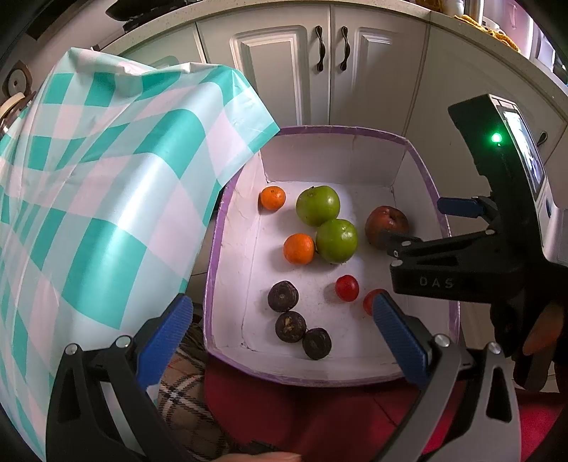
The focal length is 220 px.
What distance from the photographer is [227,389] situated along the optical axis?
0.151 meters

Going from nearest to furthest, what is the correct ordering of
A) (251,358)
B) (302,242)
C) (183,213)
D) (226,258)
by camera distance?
(183,213), (251,358), (226,258), (302,242)

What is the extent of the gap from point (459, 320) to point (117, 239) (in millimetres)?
289

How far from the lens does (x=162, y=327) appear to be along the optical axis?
0.076 meters

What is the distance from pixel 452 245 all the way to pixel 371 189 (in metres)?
0.289

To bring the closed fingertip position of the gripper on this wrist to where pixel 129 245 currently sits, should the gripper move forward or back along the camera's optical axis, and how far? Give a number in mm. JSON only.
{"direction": "back", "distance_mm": 26}

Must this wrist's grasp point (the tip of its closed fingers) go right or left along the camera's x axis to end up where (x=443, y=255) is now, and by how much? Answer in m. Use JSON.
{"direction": "right", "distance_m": 0.090}

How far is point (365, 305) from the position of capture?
264mm

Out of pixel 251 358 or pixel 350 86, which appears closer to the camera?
pixel 251 358

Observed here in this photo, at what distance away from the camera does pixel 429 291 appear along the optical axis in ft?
0.330

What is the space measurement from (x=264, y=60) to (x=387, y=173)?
376 millimetres

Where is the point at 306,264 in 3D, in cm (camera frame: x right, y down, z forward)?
(3.2, 4.3, 30.7)

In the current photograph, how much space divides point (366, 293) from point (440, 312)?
108 millimetres

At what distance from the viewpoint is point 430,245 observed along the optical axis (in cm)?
11.0

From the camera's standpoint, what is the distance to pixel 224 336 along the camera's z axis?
208 mm

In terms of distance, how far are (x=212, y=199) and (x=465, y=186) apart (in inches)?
21.07

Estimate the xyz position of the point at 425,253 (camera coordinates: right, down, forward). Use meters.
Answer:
(0.087, 0.012, 0.114)

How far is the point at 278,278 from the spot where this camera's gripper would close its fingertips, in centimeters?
17.1

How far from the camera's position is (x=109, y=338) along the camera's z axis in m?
0.083

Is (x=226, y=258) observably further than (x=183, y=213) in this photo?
Yes

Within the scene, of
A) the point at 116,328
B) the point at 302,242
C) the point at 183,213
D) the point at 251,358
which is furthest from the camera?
the point at 302,242

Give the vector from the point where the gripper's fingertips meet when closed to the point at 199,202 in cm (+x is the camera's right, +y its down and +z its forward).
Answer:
(-7.2, -6.2, 4.8)

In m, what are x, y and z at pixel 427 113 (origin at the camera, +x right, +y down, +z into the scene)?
(0.400, -0.336, 0.444)

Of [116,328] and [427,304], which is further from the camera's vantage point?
[427,304]

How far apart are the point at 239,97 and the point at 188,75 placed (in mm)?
70

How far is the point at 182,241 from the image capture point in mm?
159

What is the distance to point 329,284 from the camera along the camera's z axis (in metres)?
0.288
